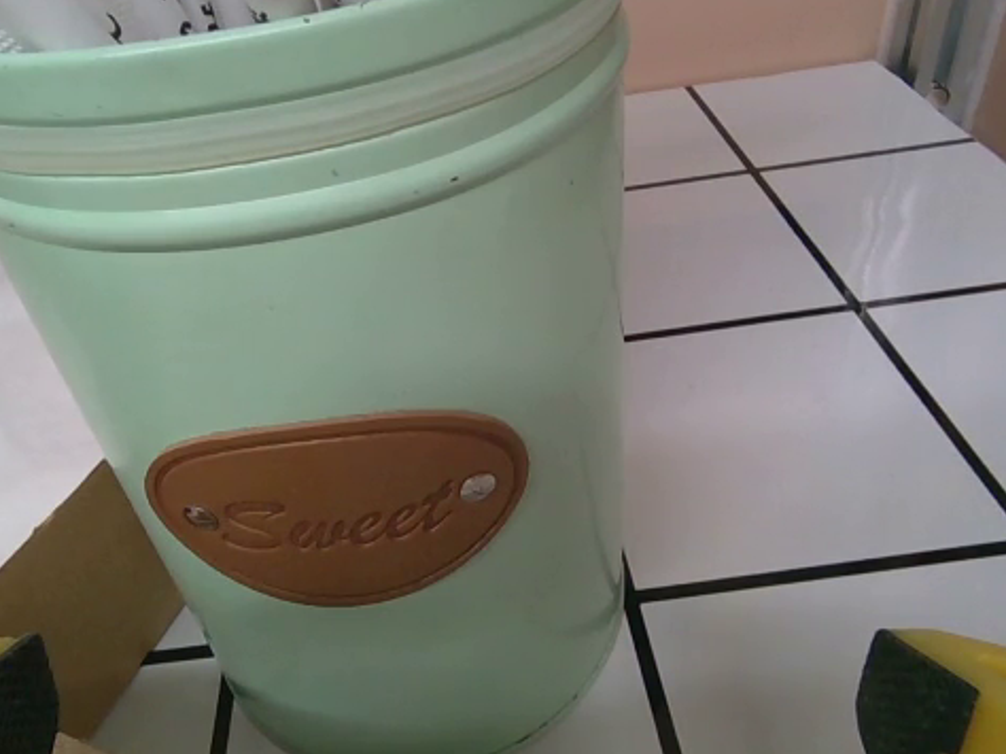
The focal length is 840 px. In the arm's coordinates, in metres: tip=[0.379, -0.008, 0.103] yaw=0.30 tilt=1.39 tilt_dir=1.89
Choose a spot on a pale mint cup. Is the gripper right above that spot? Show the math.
Pale mint cup: pixel (374, 406)
Where the gripper would land: below the picture
Error right in the picture ≈ -0.009 m
Error up in the picture ≈ 0.034 m
Picture right, in the arm's axes = (cos(yaw), sin(yaw)) = (cos(0.30), sin(0.30)) = (0.955, 0.296)
Picture up, in the arm's axes = (-sin(yaw), cos(yaw)) = (-0.296, 0.955)
Move = error right * picture right + error up * picture up = -0.009 * (0.955, 0.296) + 0.034 * (-0.296, 0.955) = (-0.019, 0.030) m
New position = tip + move = (0.379, -0.008) + (-0.019, 0.030) = (0.360, 0.022) m
Length of the move = sqrt((-0.019)^2 + 0.030^2) = 0.036 m
Lined up (within 0.02 m)? 0.036 >= 0.02, so no
